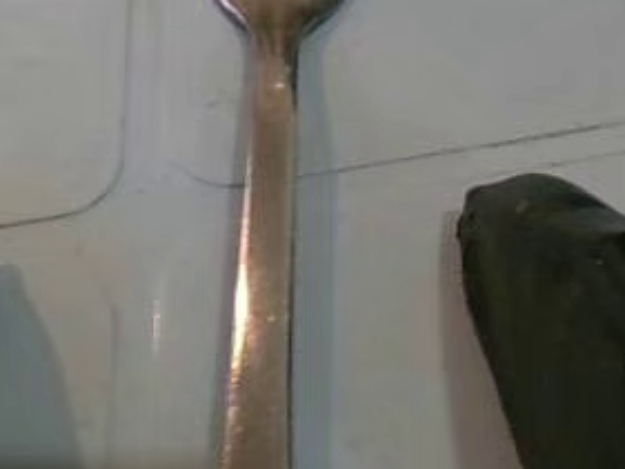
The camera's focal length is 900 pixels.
**Question:** Could you estimate how far the spot at pixel (x=299, y=90) is from the camera, in inches? Roughly is fine.
**Answer:** 5 inches

**Question:** I need to know which is nearer the camera, the spot at pixel (x=121, y=103) or the spot at pixel (x=310, y=338).
**Answer:** the spot at pixel (x=310, y=338)

**Question:** distance from camera to the spot at pixel (x=383, y=198), in inches? Roughly is fine.
**Answer:** 5 inches

